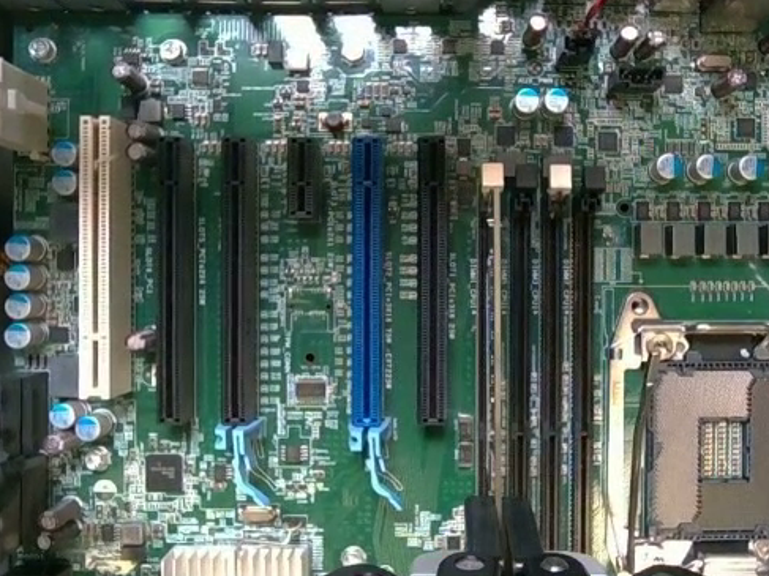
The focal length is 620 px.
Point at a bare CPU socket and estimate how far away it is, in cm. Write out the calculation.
Pixel: (725, 444)
Endpoints: (722, 365), (722, 537)
Span in the image = 537 - 365 = 172 px
Actual span: about 5.7 cm
Distance from the camera = focal length * actual span / span in the image = 620 * 5.7 / 172 = 20.5 cm
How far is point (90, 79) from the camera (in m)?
0.200
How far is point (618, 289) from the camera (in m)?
0.204
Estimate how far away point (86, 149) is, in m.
0.185
